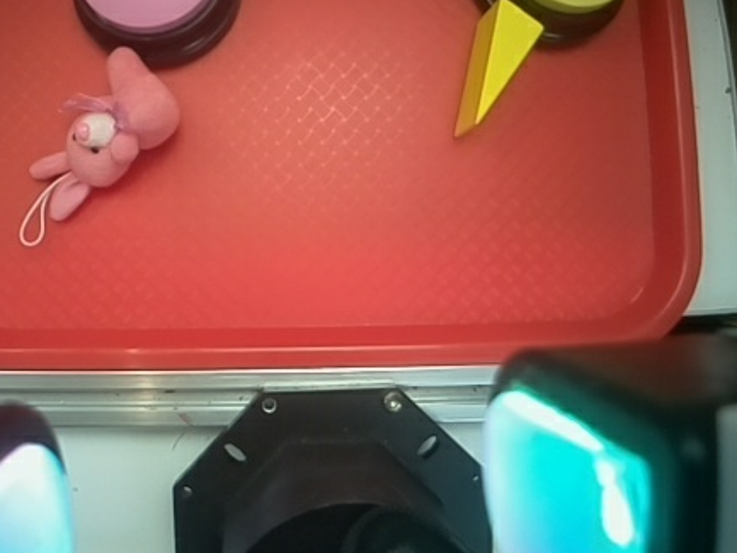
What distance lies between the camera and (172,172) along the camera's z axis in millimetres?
281

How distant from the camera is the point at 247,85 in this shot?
11.28 inches

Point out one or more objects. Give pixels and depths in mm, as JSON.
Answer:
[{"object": "small pink plush bunny", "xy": [108, 136], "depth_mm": 255}, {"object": "yellow wedge block", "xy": [497, 67], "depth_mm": 278}, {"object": "red tray", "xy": [327, 250], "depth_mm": 295}]

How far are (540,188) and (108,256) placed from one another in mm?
233

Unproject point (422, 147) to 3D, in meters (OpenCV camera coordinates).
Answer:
(0.030, -0.069, 0.302)

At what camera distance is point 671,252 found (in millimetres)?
318

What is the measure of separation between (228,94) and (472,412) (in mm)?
210

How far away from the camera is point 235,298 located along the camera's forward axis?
28.8 centimetres

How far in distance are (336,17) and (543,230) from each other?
0.525 feet

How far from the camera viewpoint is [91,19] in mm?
257

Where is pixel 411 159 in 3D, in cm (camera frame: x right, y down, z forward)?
(2.3, -6.2, 30.1)

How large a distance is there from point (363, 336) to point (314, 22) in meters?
0.169

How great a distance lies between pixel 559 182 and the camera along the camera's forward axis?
1.033ft

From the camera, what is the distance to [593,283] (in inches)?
12.53

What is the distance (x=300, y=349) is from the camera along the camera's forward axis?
0.284 metres
